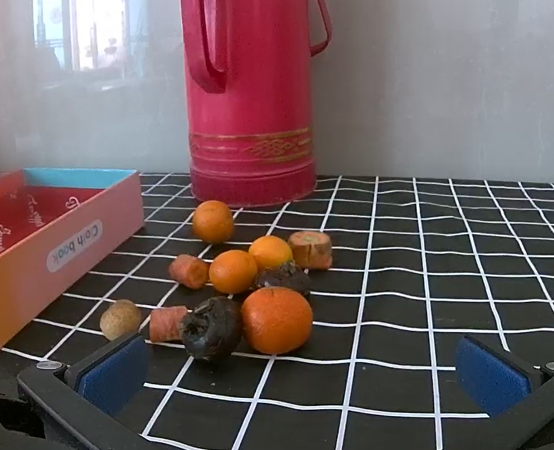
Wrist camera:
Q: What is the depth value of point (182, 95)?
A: 0.632 m
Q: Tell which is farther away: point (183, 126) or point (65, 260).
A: Point (183, 126)
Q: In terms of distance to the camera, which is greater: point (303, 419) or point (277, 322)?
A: Point (277, 322)
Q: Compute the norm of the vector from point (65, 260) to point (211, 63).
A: 0.229 m
